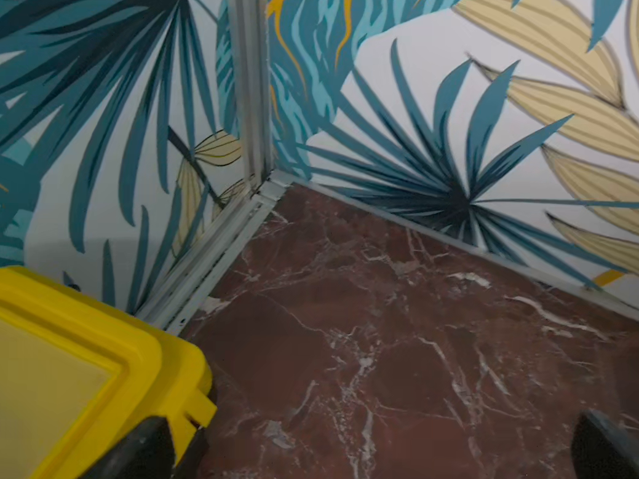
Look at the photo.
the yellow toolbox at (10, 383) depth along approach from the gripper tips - 9.6 cm
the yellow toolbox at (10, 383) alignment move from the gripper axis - left by 19.9 cm / down by 10.0 cm
